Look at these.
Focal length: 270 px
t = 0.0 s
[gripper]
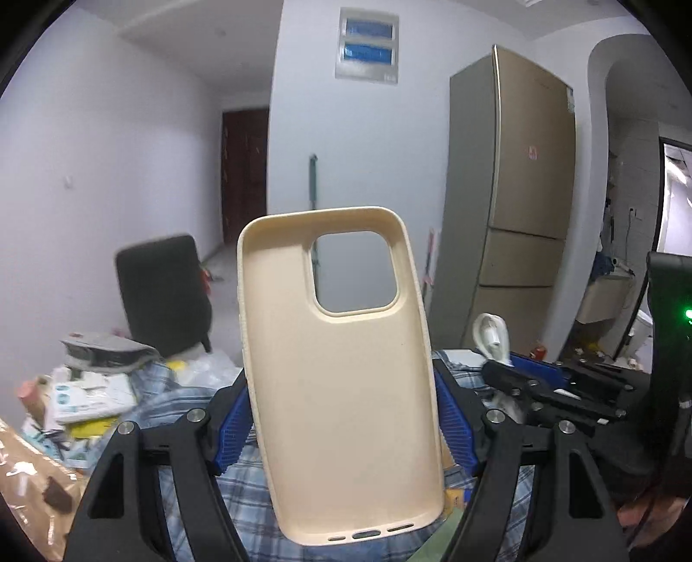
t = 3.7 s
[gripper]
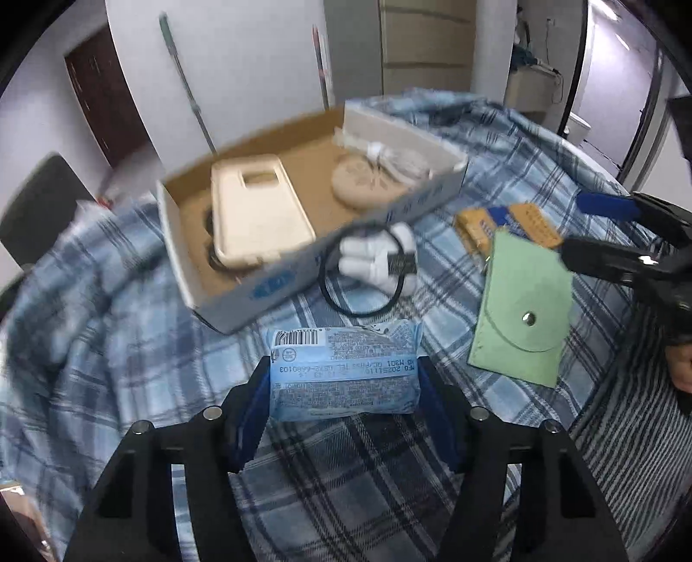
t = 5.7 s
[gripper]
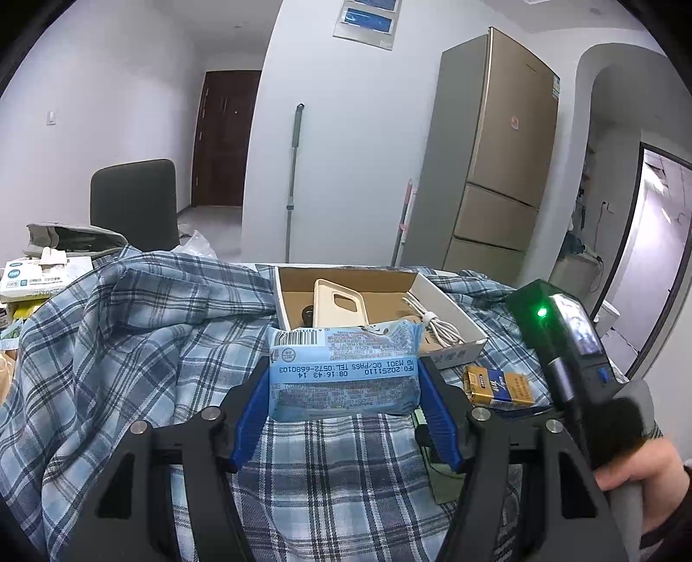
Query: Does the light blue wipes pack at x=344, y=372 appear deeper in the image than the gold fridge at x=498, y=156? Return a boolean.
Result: False
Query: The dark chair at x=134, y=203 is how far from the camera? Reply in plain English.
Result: 0.671 m or so.
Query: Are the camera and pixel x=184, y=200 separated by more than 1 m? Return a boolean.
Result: True
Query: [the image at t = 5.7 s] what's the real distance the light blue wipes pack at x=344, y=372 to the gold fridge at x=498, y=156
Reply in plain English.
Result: I'd say 1.208 m.
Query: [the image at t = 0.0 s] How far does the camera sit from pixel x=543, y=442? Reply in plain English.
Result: It's 0.061 m away.
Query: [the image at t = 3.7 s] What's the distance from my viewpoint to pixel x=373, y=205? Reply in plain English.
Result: The camera is 0.204 m from pixel x=373, y=205.
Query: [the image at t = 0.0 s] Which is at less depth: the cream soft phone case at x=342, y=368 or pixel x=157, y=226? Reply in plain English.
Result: The cream soft phone case at x=342, y=368, by the look of it.
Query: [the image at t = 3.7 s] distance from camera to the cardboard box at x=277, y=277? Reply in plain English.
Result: Roughly 0.150 m from the viewpoint.
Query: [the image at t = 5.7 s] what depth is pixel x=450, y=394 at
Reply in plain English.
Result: 0.083 m.
